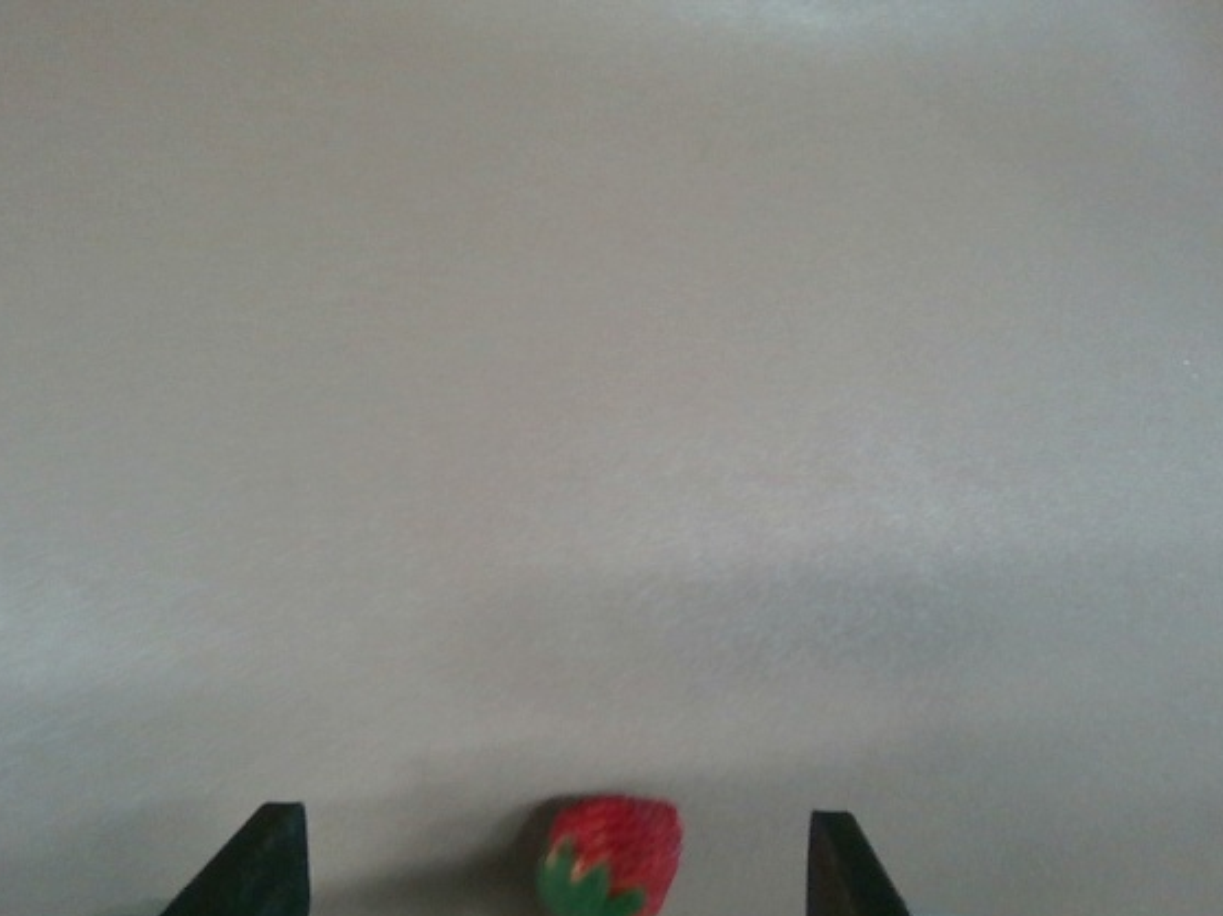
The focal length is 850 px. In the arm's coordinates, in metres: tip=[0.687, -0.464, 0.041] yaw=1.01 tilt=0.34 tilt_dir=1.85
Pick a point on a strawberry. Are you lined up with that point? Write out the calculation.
Strawberry: at (611, 868)
Spot straight below the gripper: (537, 830)
Offset right in the image: about 0.015 m
Offset up in the image: about -0.006 m
Image right, in the arm's axes = (cos(yaw), sin(yaw)) = (cos(1.01), sin(1.01)) = (0.532, 0.847)
Image up, in the arm's axes = (-sin(yaw), cos(yaw)) = (-0.847, 0.532)
Move = offset right * image right + offset up * image up = 0.015 * (0.532, 0.847) + (-0.006) * (-0.847, 0.532) = (0.013, 0.010) m
Target = tip + move = (0.687, -0.464) + (0.013, 0.010) = (0.700, -0.454) m
Length of the move = sqrt(0.013^2 + 0.010^2) = 0.016 m
Lined up (within 0.02 m)? 0.016 < 0.02, so yes
